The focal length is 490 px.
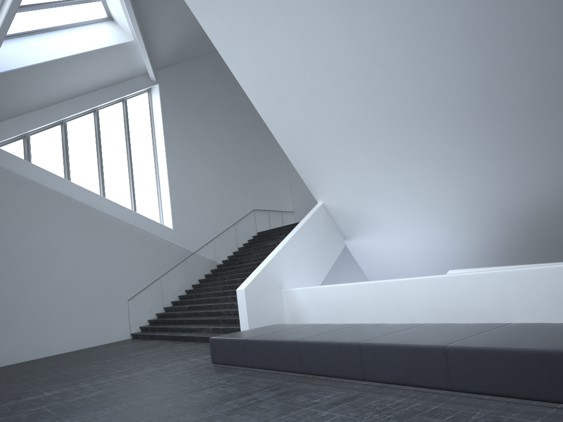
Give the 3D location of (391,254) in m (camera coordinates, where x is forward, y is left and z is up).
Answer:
(17.03, -3.85, -1.53)

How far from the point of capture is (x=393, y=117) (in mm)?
10904

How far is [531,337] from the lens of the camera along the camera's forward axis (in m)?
4.77

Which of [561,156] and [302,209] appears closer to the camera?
[561,156]

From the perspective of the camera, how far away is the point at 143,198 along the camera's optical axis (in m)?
18.6

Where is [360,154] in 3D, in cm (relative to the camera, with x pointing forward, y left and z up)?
(1285, -209, 149)

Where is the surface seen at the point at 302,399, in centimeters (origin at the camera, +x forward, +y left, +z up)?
(572, -24, -221)

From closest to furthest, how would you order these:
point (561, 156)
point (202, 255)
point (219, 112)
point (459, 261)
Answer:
1. point (561, 156)
2. point (459, 261)
3. point (202, 255)
4. point (219, 112)

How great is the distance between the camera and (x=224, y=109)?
74.0 feet

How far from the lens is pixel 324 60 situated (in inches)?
416

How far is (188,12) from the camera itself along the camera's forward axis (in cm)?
1775

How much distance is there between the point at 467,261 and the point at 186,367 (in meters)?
9.24

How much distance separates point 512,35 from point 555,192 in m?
3.96

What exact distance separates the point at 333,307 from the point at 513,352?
23.5ft

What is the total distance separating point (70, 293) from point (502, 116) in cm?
1274

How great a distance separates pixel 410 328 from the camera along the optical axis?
6.36 metres

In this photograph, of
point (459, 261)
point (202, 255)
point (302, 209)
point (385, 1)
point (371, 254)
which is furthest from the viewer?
point (302, 209)

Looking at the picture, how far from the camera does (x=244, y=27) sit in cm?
1109

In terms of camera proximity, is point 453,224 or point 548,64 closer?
point 548,64

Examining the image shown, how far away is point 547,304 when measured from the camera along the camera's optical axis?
767 cm

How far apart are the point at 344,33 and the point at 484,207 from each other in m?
5.52

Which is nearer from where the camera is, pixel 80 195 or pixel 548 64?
pixel 548 64

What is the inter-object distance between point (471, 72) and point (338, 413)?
21.4 feet
